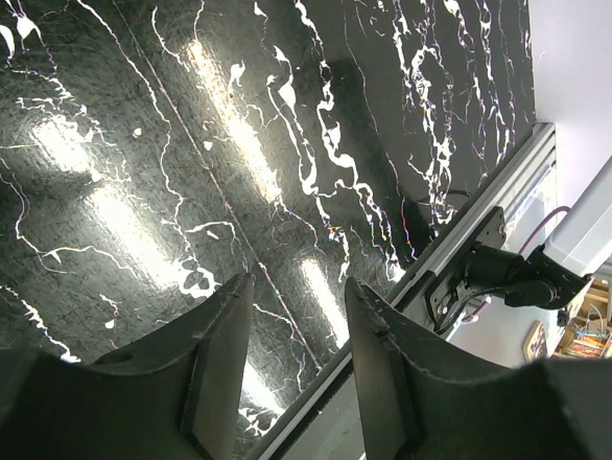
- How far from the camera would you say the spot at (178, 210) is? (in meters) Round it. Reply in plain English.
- The z-distance from the camera to the spot at (178, 210) is 0.28 meters.
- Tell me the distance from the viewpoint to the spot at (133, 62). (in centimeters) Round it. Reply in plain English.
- The distance between the lens and the spot at (133, 62) is 24 centimeters.
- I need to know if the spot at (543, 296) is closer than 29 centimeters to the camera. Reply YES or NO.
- NO
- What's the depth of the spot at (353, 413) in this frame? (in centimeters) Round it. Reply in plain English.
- The spot at (353, 413) lies at roughly 46 centimeters from the camera.
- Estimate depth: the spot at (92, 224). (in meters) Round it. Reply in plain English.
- The camera sees the spot at (92, 224) at a depth of 0.24 meters.
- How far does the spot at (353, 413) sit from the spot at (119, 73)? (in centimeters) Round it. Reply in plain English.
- Measured in 3D, the distance from the spot at (119, 73) to the spot at (353, 413) is 41 centimeters.
